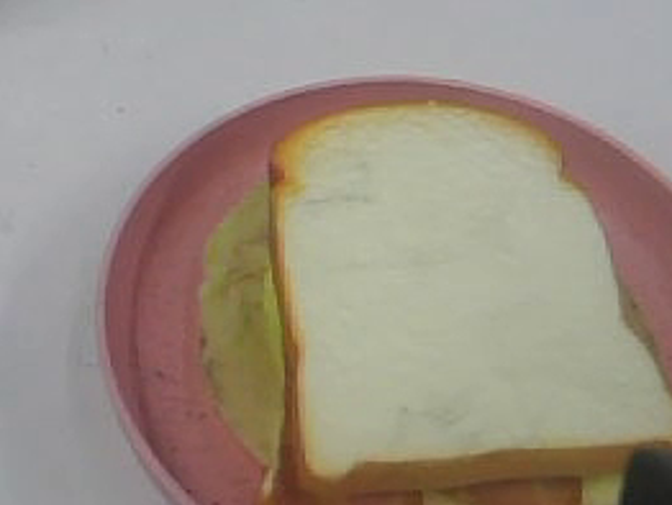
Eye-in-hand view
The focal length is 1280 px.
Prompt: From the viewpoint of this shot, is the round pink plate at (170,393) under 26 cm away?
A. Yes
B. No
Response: B

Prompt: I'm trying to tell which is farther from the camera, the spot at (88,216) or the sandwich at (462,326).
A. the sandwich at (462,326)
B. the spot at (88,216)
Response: B

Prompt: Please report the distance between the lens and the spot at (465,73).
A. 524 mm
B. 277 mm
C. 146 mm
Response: A

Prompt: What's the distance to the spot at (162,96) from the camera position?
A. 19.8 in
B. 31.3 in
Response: A

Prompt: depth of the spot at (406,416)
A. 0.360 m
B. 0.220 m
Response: A

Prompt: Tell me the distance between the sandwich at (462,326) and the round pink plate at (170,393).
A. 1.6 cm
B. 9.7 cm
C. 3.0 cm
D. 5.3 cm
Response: B

